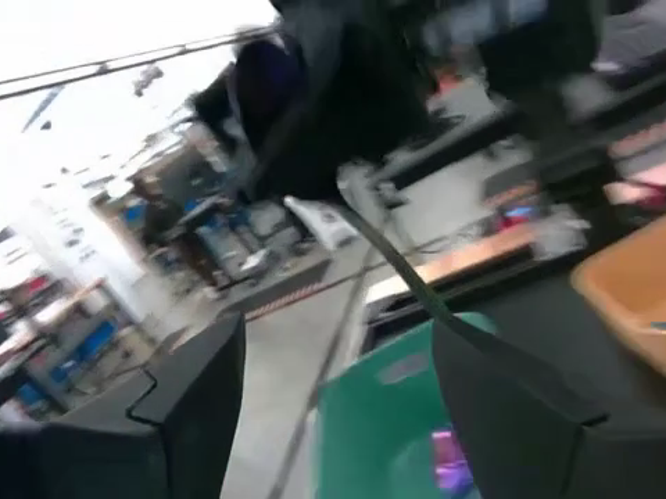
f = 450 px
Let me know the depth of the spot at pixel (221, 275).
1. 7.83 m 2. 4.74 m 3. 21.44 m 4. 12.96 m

2

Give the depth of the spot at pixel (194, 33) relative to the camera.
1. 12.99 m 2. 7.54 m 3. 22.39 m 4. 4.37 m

4

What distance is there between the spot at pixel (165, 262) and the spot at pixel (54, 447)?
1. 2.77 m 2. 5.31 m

2

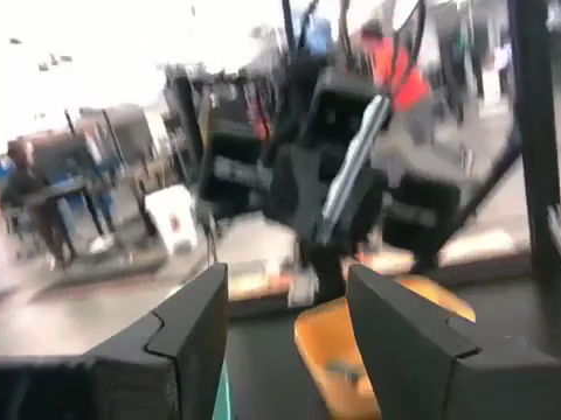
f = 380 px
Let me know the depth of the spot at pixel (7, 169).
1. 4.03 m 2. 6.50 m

1

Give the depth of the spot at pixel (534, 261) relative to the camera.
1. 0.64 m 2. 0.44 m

1

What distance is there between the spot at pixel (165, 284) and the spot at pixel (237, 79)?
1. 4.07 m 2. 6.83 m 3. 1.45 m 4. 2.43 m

4

